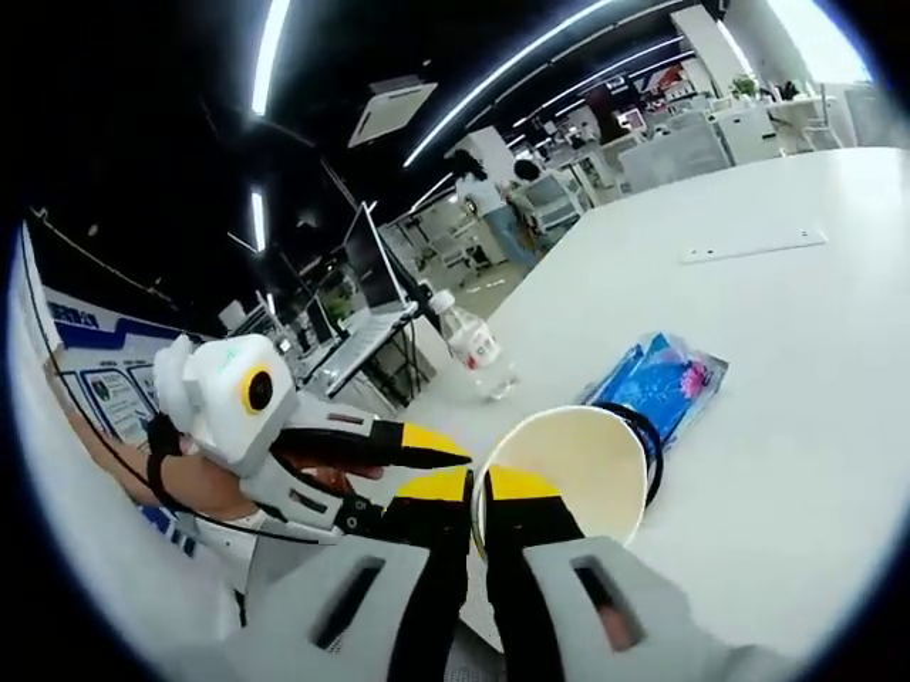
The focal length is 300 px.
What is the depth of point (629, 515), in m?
0.09
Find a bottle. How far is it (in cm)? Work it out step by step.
Position in the image: (465, 333)
Edge pixels: (439, 291), (505, 394)
Size in the image = √((505 - 439)² + (394 - 291)²) = 122 px
True size ≈ 17.6 cm
Distance = focal length × true size / size in the image = 300 × 17.6 / 122 = 43.3 cm
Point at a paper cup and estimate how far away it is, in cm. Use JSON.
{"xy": [583, 448], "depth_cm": 11.0}
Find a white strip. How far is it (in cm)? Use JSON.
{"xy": [450, 117], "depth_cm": 387.1}
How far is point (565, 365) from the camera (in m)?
0.41
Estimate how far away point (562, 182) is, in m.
2.55
